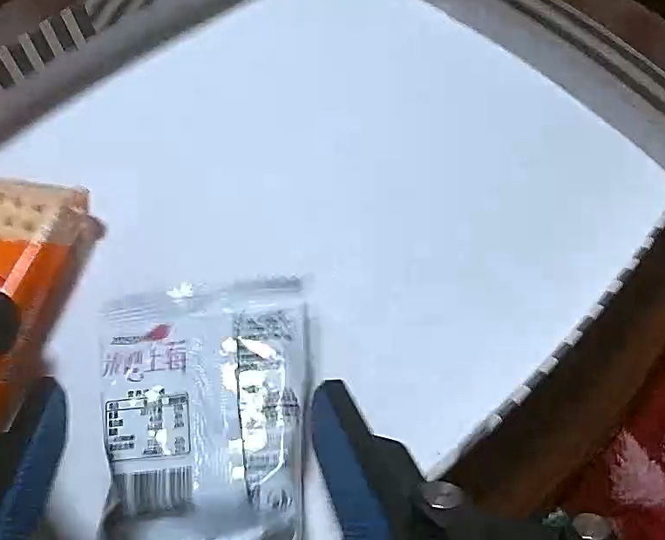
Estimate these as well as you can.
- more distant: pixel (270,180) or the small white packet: pixel (270,180)
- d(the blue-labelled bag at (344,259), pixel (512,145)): can't see any blue-labelled bag
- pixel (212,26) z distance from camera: 23.2cm
